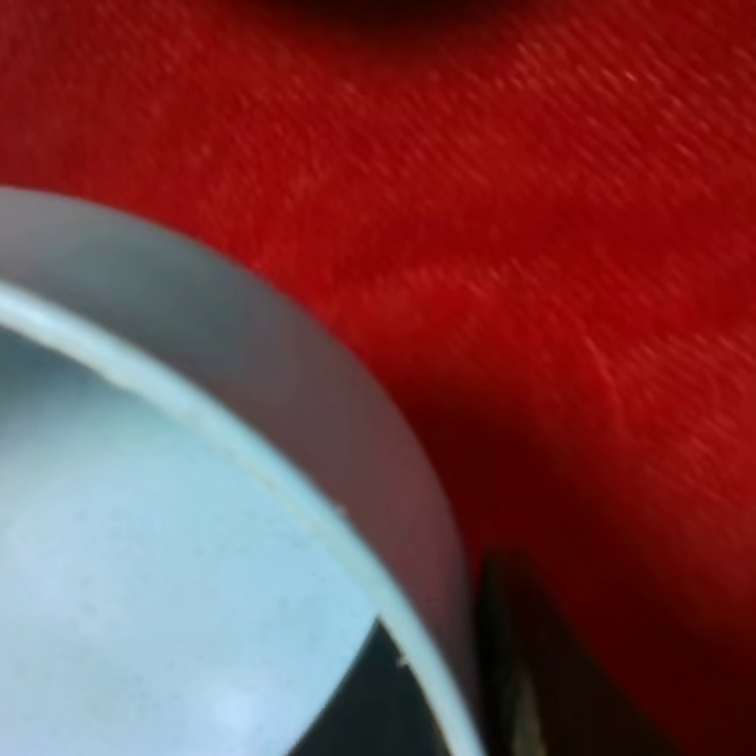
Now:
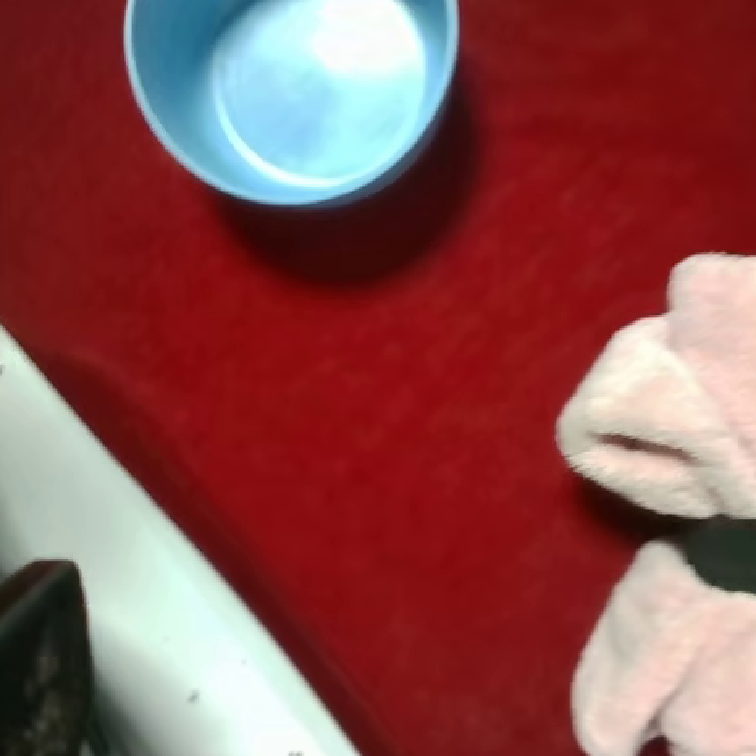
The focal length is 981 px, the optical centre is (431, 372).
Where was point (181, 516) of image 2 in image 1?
out of view
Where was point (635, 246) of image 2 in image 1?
out of view
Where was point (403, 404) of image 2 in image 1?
out of view
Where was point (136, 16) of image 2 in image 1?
out of view
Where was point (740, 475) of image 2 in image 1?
out of view
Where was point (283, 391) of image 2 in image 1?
out of view
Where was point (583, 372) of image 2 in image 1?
out of view
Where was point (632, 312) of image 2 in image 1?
out of view
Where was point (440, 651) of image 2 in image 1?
out of view
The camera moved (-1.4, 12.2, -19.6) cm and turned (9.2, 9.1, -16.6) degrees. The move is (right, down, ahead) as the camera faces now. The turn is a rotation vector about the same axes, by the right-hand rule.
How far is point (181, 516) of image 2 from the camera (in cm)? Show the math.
In image 1: out of view, so can't triangulate
Depth by eye: about 40.0 cm
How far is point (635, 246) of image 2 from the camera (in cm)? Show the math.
In image 1: out of view, so can't triangulate
Depth by eye: about 38.0 cm
